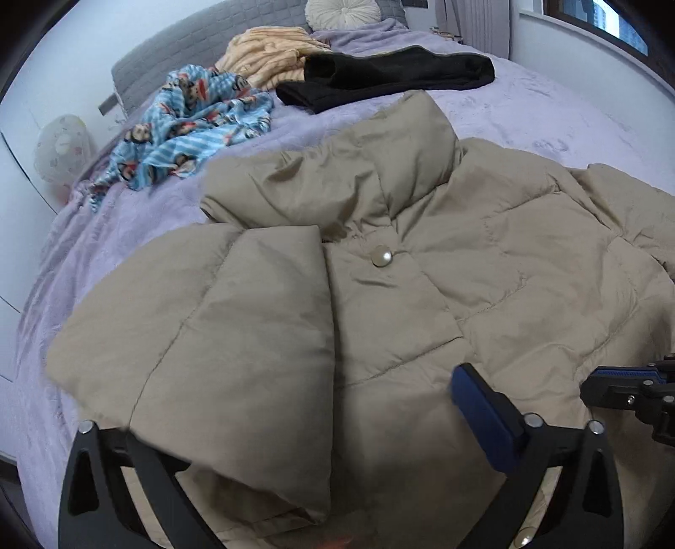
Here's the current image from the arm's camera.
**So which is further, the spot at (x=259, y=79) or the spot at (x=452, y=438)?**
The spot at (x=259, y=79) is the more distant one.

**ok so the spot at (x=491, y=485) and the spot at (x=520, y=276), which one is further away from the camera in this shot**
The spot at (x=520, y=276) is more distant.

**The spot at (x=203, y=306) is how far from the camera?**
106 millimeters, roughly.

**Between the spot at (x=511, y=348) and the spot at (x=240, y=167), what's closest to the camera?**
Looks like the spot at (x=511, y=348).

